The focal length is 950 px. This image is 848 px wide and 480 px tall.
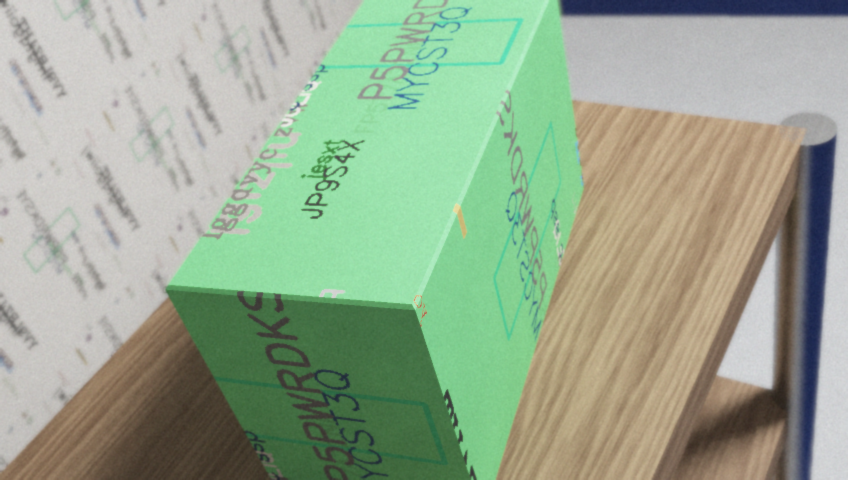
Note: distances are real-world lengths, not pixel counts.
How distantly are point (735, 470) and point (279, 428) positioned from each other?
0.749 ft

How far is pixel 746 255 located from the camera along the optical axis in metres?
0.279

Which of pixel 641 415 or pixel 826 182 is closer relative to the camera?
pixel 641 415

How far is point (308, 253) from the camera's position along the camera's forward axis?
0.668 feet

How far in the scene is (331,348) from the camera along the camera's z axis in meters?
0.202

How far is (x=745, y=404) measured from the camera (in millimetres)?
408

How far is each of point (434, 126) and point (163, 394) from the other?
127 mm

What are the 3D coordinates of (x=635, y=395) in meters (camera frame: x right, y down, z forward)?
(0.056, 0.041, 0.250)

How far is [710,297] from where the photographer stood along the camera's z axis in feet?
0.885

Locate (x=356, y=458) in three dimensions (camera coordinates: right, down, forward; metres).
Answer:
(-0.016, 0.053, 0.231)

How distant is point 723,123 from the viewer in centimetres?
32.8

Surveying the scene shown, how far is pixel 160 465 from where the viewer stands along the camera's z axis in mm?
269

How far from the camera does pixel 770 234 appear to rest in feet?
0.974

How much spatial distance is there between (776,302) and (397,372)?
0.718 feet

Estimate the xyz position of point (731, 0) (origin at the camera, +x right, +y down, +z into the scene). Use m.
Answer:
(0.893, -0.695, 2.743)

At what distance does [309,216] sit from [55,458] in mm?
127

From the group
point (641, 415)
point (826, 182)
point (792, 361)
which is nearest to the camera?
point (641, 415)

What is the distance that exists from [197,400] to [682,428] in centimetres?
14.1

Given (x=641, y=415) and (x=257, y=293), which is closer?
(x=257, y=293)

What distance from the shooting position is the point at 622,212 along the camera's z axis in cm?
30.5

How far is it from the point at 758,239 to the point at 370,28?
13.1 cm

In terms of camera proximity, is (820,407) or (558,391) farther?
(820,407)

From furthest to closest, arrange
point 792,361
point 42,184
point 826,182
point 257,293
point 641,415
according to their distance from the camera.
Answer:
point 42,184 → point 792,361 → point 826,182 → point 641,415 → point 257,293
